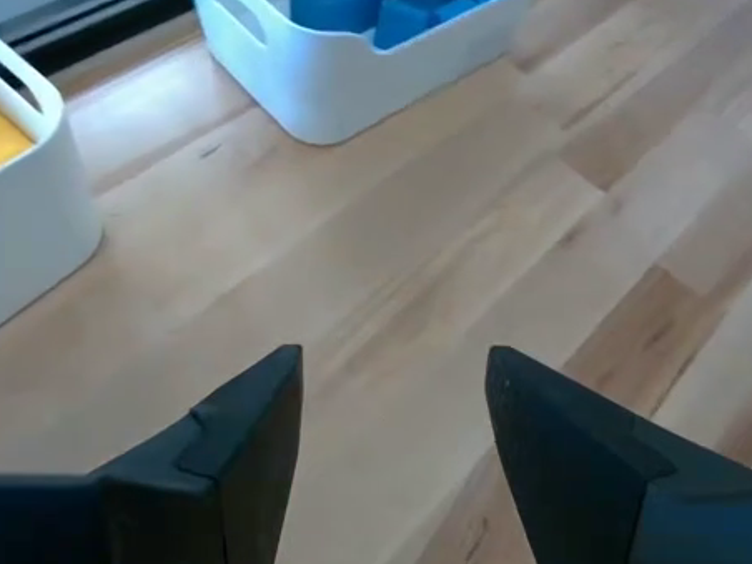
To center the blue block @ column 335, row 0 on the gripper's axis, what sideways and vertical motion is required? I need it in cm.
It's 2.3 centimeters left and 10.3 centimeters up.
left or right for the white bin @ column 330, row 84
Left, judging by the image.
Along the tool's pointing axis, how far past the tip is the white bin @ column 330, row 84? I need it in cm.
Around 18.8 centimeters forward.
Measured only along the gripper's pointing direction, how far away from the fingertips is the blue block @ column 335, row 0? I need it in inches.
Approx. 10.6 inches.
